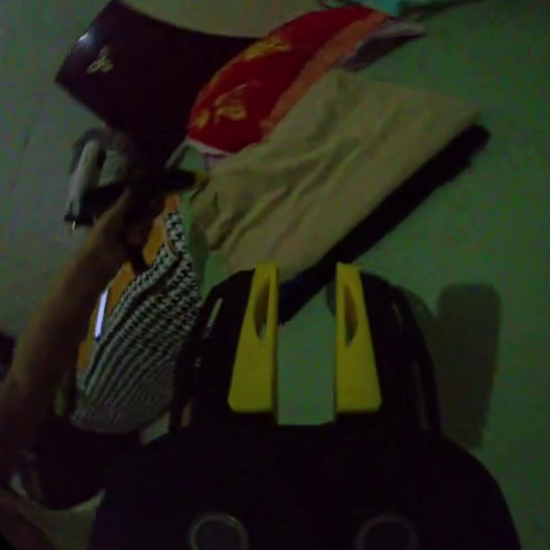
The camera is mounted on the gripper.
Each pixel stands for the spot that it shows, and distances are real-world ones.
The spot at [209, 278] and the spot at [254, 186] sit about 20.4 centimeters from each other.
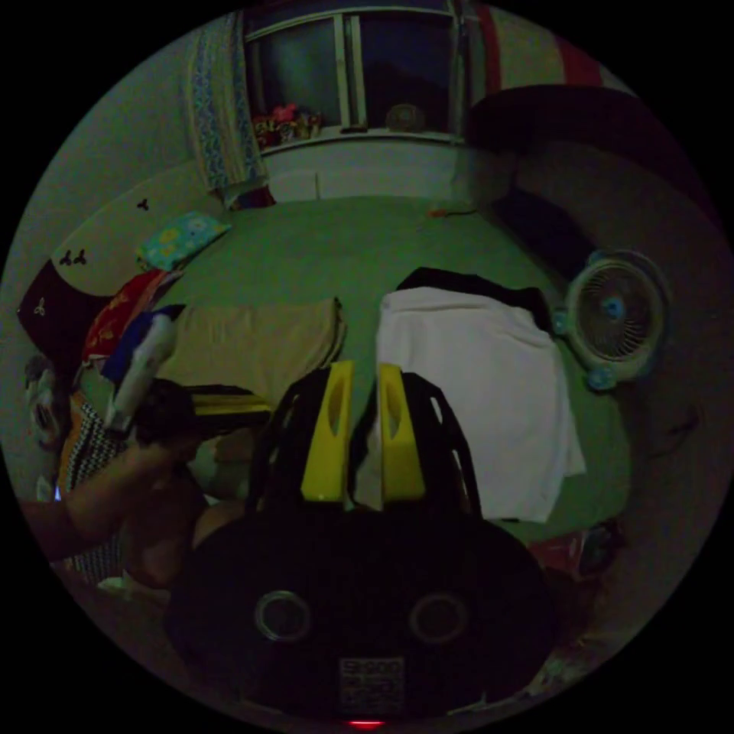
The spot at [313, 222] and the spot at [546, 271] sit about 106.8 centimeters from each other.
